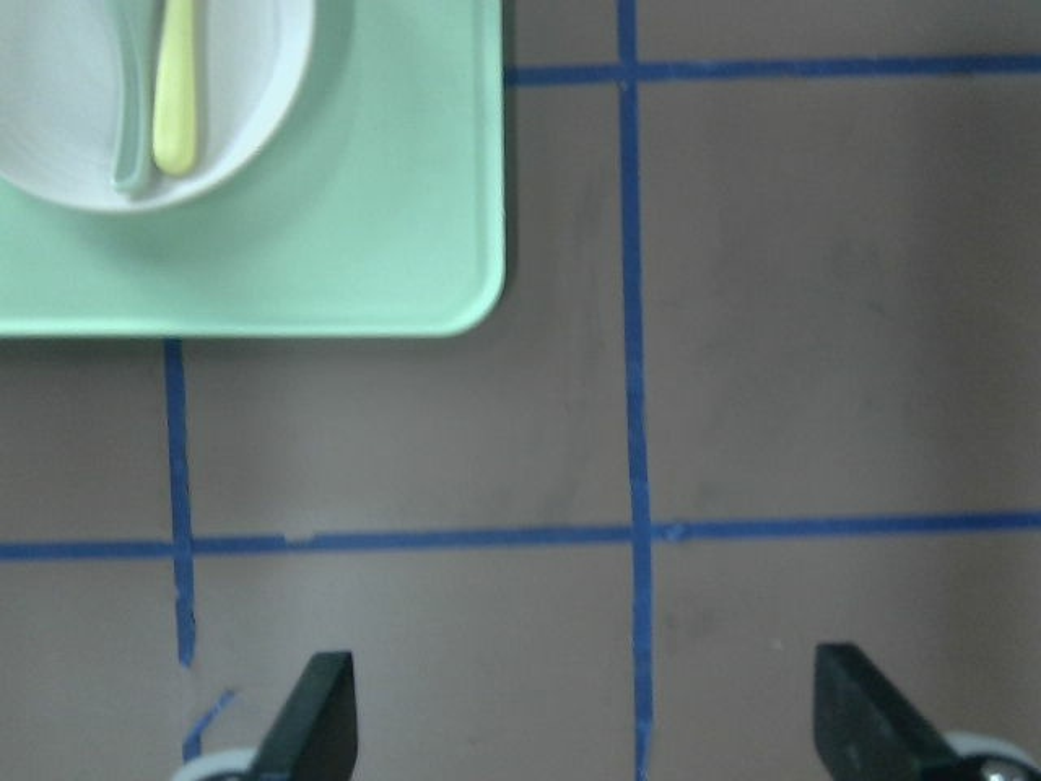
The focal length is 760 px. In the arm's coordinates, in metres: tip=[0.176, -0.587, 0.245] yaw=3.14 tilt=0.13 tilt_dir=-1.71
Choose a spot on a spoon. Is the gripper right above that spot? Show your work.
Spoon: pixel (174, 126)
Spot straight below the gripper: (544, 510)
Offset right in the image ≈ -0.180 m
Offset up in the image ≈ 0.201 m
Image right, in the arm's axes = (cos(yaw), sin(yaw)) = (cos(3.14), sin(3.14)) = (-1.000, 0.002)
Image up, in the arm's axes = (-sin(yaw), cos(yaw)) = (-0.002, -1.000)
Move = offset right × image right + offset up × image up = -0.180 × (-1.000, 0.002) + 0.201 × (-0.002, -1.000) = (0.180, -0.201) m
New position = tip + move = (0.176, -0.587) + (0.180, -0.201) = (0.356, -0.788) m
Distance to move = √(0.180² + (-0.201)²) = 0.270 m
Lined up (within 0.02 m)? 0.270 ≥ 0.02, so no
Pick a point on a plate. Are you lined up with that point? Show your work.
Plate: pixel (59, 56)
Spot straight below the gripper: (544, 510)
Offset right in the image ≈ -0.242 m
Offset up in the image ≈ 0.242 m
Image right, in the arm's axes = (cos(yaw), sin(yaw)) = (cos(3.14), sin(3.14)) = (-1.000, 0.002)
Image up, in the arm's axes = (-sin(yaw), cos(yaw)) = (-0.002, -1.000)
Move = offset right × image right + offset up × image up = -0.242 × (-1.000, 0.002) + 0.242 × (-0.002, -1.000) = (0.242, -0.242) m
New position = tip + move = (0.176, -0.587) + (0.242, -0.242) = (0.418, -0.829) m
Distance to move = √(0.242² + (-0.242)²) = 0.342 m
Lined up (within 0.02 m)? 0.342 ≥ 0.02, so no
